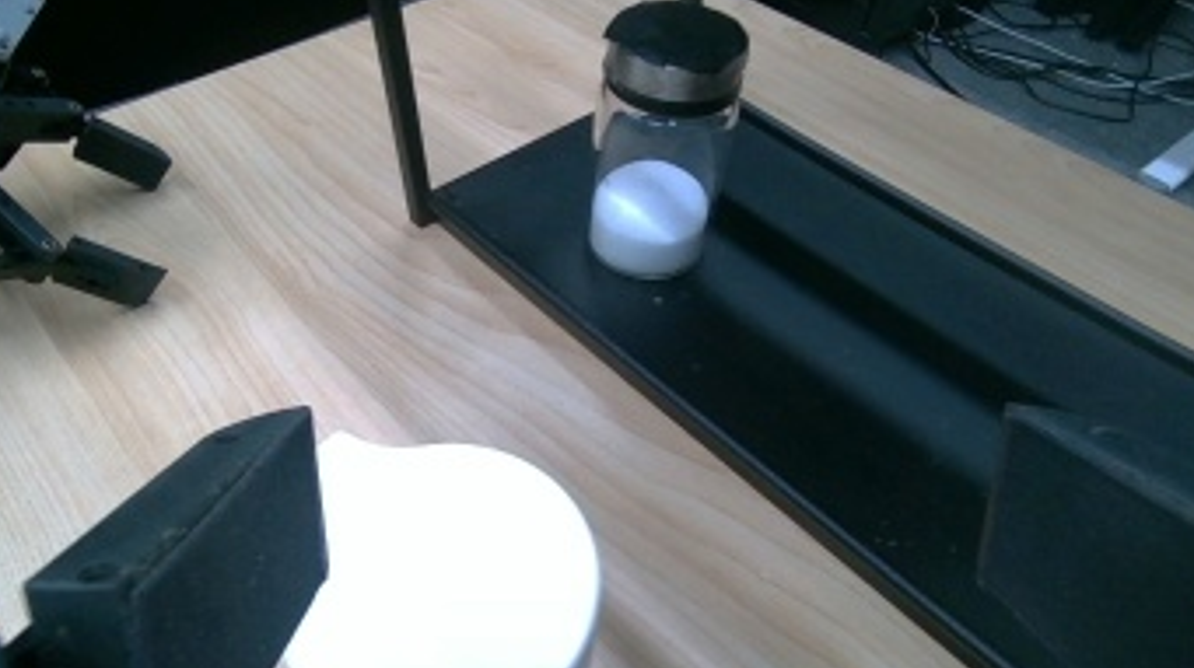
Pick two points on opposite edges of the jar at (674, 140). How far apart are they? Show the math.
Real size ≈ 5.3 cm
Opposite edges: (597, 130), (725, 148)
Size in the image = √((725 − 597)² + (148 − 130)²) = 129 px
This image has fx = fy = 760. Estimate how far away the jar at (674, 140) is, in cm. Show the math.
Distance from the camera = focal length × real size ÷ size in the image = 760 × 5.3 ÷ 129 = 31.2 cm
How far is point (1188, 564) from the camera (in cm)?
6.3
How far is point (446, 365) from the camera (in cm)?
34.0
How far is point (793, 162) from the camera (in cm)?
42.5
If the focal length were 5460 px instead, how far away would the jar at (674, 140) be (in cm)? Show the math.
Distance from the camera = focal length × real size ÷ size in the image = 5460 × 5.3 ÷ 129 = 224.3 cm
